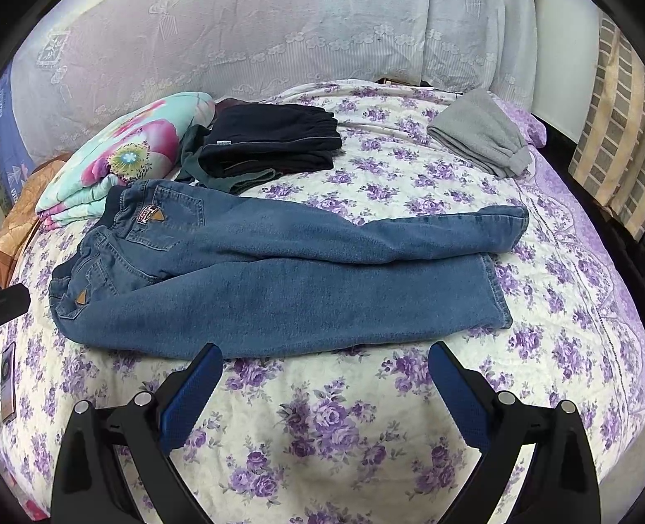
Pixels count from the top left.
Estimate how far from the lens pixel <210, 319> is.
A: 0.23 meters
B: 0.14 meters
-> A
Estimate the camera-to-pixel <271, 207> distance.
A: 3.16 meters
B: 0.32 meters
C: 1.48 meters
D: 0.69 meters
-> B
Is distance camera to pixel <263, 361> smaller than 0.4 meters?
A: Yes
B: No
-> A
